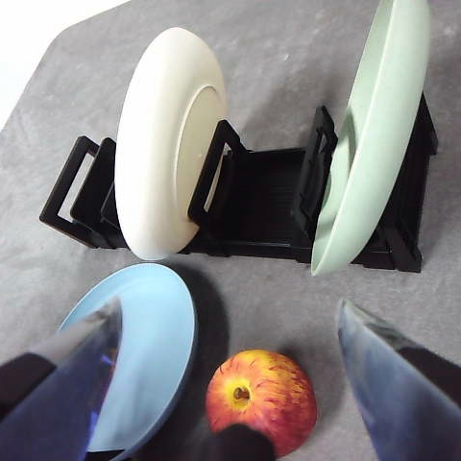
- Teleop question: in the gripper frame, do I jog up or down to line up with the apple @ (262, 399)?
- down
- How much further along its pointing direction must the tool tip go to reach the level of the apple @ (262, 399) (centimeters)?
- 10.4 cm
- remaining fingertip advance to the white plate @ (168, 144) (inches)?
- 7.7 in
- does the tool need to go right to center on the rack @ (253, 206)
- yes
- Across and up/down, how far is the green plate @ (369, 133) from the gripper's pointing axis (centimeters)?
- 6.5 cm right, 4.0 cm up
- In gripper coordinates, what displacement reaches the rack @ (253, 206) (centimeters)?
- 2.3 cm right, 6.6 cm down, 30.3 cm forward
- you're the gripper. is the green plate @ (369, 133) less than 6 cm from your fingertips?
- no
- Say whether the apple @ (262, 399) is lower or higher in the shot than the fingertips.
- lower
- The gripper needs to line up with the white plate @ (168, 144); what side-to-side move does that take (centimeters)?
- 4.4 cm left
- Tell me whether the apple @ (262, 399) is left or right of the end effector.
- right
